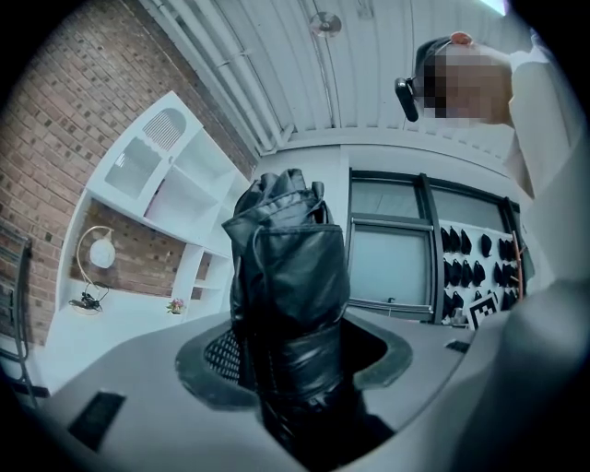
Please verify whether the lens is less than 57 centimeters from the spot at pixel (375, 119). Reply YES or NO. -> NO
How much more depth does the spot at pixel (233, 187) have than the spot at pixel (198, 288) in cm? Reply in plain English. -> 21.1 centimeters.
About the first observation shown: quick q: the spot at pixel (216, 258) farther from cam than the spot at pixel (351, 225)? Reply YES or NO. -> NO
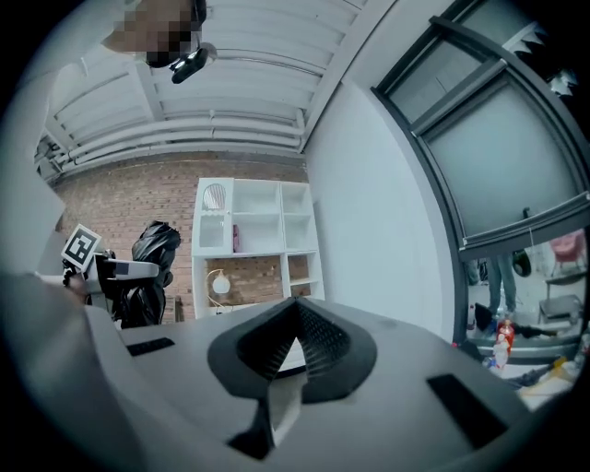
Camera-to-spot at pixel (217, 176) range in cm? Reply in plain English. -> About 143.3 centimeters.
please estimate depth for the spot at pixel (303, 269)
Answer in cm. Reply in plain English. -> Maybe 143.5 centimeters.
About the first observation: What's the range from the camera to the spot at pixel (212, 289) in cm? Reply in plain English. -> Roughly 100.5 centimeters.
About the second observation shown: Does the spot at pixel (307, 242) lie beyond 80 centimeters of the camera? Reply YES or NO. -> YES
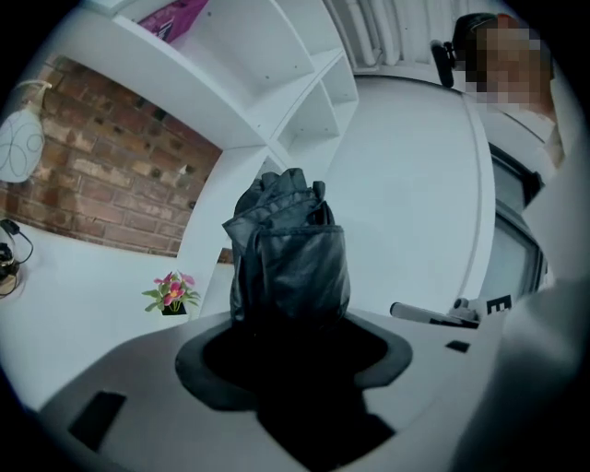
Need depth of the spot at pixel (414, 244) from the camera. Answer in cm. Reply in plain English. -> Roughly 49.7 centimeters from the viewpoint.
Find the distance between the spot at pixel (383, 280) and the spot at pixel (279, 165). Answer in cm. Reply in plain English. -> Straight line: 59.3 centimeters.
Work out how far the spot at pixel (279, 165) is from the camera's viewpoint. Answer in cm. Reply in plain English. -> Maybe 34.7 centimeters.
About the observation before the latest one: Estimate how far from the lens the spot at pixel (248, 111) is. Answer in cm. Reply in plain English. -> Roughly 138.8 centimeters.
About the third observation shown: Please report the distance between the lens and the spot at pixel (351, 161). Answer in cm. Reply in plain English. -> Around 70.7 centimeters.
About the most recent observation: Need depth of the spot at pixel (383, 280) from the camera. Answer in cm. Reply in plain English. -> I'd say 52.9 centimeters.
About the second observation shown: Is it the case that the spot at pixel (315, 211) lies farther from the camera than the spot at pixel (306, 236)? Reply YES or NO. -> YES
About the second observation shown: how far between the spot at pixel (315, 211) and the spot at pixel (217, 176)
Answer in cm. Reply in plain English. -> Roughly 122.3 centimeters in a straight line.
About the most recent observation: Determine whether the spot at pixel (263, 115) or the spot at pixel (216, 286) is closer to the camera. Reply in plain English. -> The spot at pixel (263, 115) is closer.
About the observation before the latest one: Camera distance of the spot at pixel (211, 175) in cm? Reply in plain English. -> The camera is 141.2 centimeters from the spot at pixel (211, 175).
